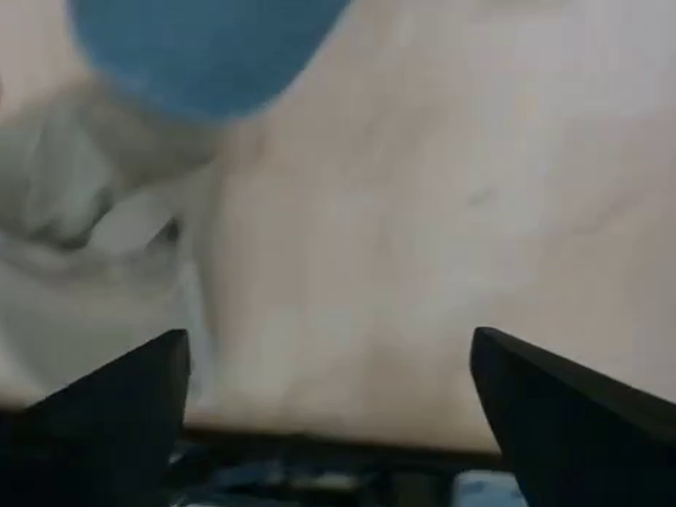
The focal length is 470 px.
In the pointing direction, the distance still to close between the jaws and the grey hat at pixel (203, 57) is 6.2 in.
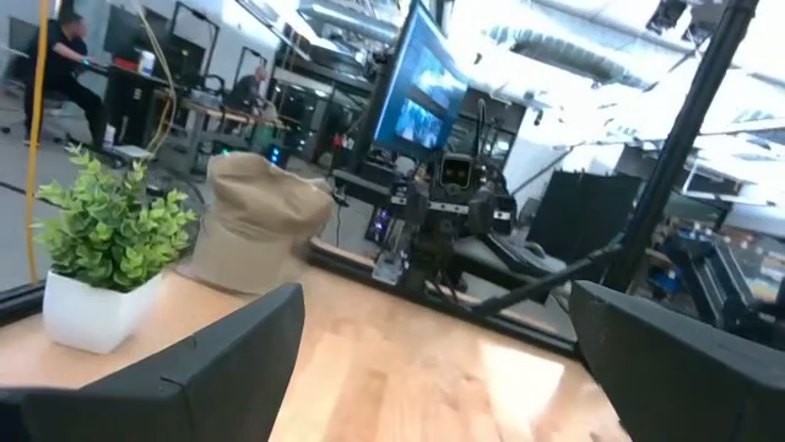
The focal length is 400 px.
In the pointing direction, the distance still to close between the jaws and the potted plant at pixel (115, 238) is 8.1 in.
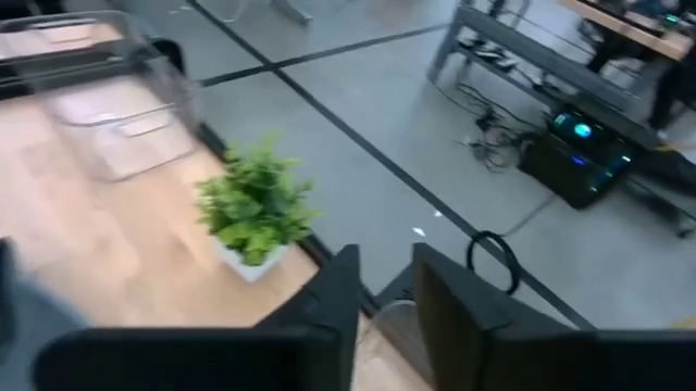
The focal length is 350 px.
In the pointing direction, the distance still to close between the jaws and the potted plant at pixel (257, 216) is 8.4 in.
